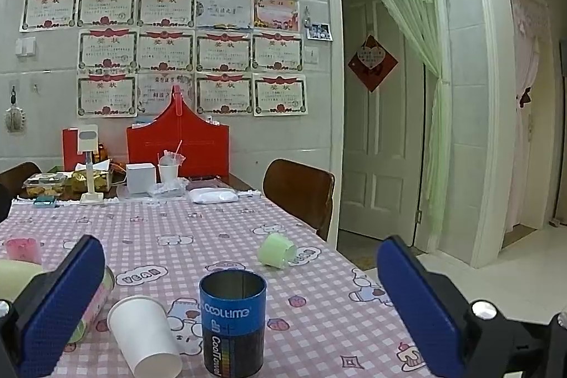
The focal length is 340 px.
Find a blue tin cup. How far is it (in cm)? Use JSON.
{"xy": [233, 324], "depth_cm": 28.7}
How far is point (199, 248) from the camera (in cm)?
66.8
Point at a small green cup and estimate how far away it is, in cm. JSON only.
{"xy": [277, 251], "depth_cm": 56.0}
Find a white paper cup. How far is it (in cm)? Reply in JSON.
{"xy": [146, 338], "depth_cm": 29.7}
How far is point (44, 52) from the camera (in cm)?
134.4
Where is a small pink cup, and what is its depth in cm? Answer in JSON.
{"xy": [21, 250], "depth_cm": 45.6}
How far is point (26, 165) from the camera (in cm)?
118.6
